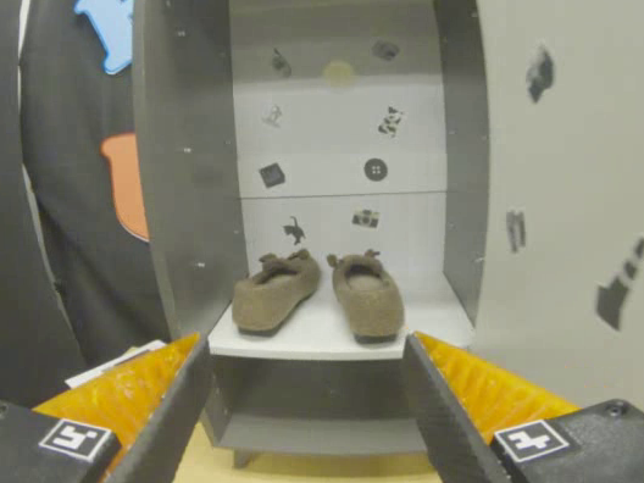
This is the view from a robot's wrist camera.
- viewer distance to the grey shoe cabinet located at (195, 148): 20 in
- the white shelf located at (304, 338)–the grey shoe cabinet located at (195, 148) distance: 13 in
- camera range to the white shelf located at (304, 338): 20 in
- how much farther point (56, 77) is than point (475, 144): 12 in
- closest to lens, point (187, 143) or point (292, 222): Point (187, 143)
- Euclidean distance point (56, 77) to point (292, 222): 31 in
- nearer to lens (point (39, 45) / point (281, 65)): Point (281, 65)
